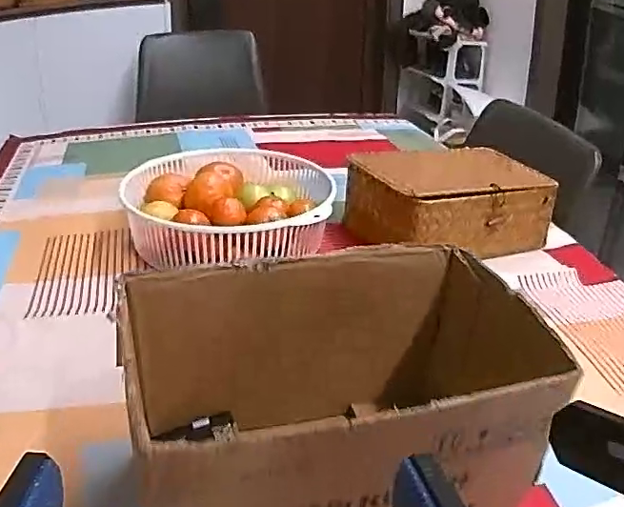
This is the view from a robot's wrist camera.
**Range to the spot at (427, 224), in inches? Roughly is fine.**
Approximately 26 inches

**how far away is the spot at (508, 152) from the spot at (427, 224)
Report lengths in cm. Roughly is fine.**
Approximately 47 centimeters

